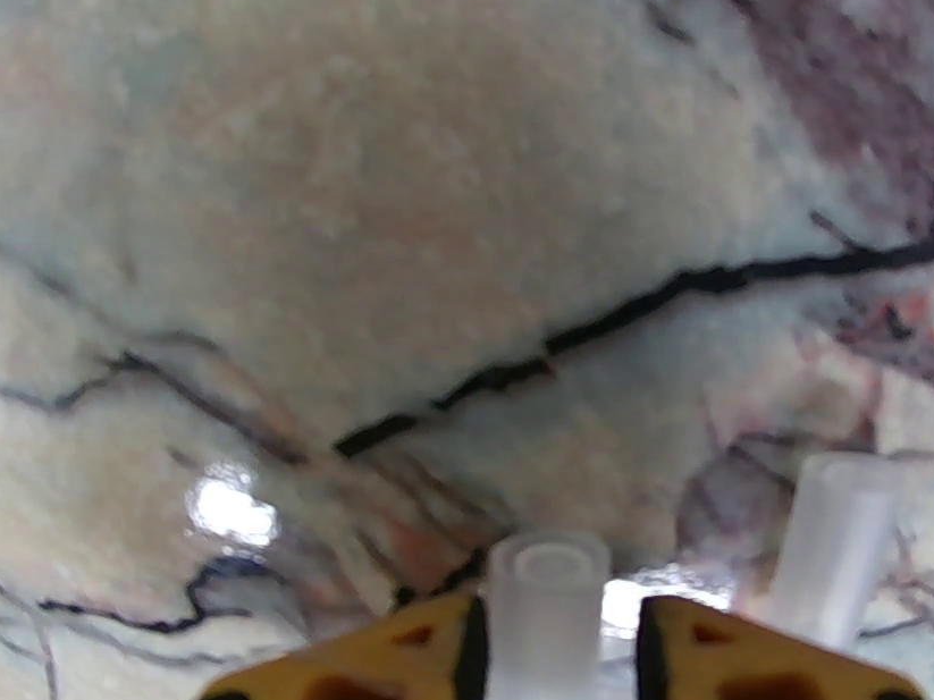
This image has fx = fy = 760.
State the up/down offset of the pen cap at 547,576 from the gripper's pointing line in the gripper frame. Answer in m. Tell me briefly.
Should be 0.002 m up.

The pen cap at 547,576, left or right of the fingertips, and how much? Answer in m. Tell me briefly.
Probably 0.003 m right.

